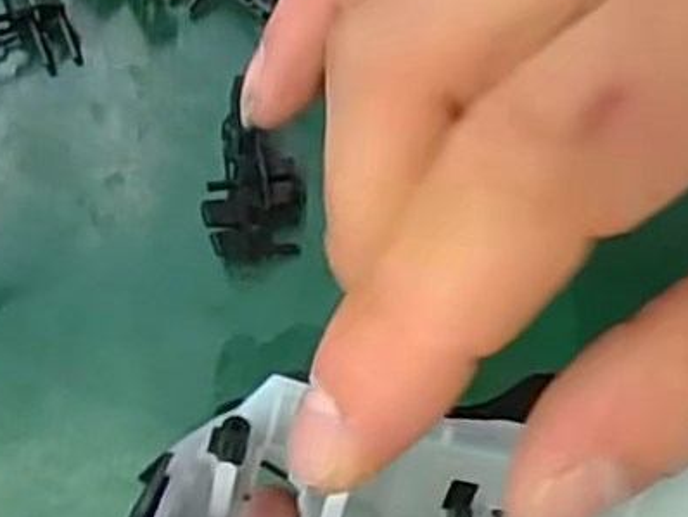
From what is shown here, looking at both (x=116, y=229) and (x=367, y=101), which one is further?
(x=116, y=229)

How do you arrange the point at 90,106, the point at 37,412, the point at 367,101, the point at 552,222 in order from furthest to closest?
the point at 90,106, the point at 37,412, the point at 367,101, the point at 552,222

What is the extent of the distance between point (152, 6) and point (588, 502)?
10.42 inches

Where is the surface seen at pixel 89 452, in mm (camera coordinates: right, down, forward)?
(-72, 55, 295)

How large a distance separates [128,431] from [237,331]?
42 millimetres

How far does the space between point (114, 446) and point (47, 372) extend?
3.0 cm

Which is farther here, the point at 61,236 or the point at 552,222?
the point at 61,236

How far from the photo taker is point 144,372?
0.996 feet

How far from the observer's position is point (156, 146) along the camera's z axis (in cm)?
33.0

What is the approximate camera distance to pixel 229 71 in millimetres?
339

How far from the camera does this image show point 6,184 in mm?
327

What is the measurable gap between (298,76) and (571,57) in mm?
76

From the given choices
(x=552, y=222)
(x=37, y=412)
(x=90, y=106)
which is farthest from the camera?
(x=90, y=106)

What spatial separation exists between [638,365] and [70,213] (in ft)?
0.714

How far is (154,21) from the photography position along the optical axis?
36.1cm

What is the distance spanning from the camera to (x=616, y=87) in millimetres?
122

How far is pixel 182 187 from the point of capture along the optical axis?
0.323 metres

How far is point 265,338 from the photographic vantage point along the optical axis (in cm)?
30.5

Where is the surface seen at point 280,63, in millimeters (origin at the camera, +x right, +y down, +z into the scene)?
(-11, -35, 191)

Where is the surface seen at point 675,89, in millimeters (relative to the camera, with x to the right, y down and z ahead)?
(39, -20, 123)

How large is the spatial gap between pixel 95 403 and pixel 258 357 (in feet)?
0.158

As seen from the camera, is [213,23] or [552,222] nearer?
[552,222]

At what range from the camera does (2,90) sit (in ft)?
1.116
